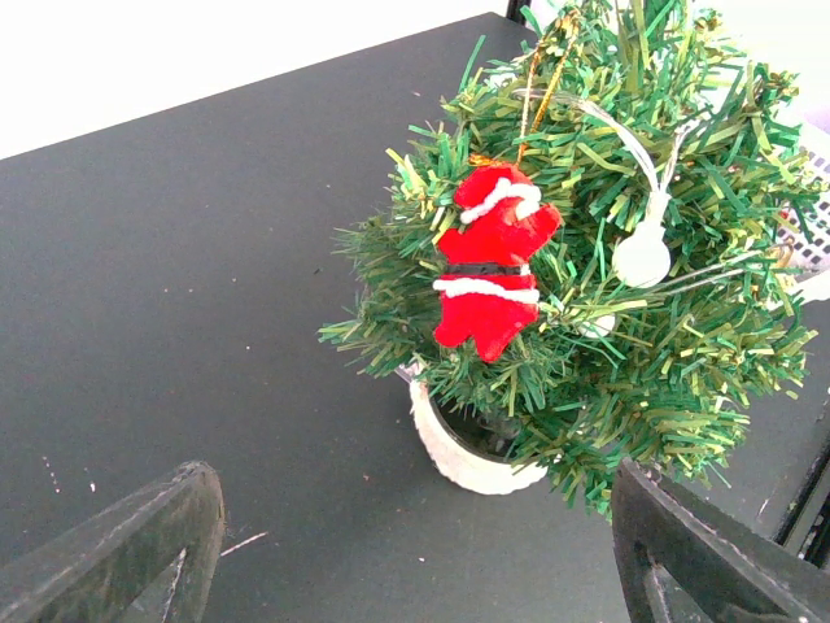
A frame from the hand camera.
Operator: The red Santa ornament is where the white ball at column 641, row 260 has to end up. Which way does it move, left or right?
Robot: Left
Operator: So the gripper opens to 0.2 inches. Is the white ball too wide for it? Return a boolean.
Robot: True
